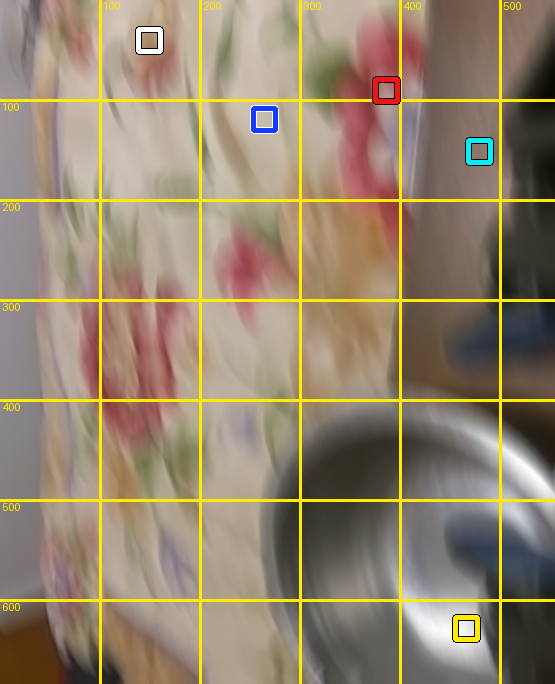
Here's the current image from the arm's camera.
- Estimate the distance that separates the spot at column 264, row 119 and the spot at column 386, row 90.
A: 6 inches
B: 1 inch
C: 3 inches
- A
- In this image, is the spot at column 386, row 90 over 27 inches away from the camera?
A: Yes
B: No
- B
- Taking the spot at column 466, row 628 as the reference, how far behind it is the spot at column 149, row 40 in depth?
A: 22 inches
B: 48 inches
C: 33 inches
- A
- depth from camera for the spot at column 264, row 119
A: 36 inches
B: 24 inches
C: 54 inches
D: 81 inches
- B
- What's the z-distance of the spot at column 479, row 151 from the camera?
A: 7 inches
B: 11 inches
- A
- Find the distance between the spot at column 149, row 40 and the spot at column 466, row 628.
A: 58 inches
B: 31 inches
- B
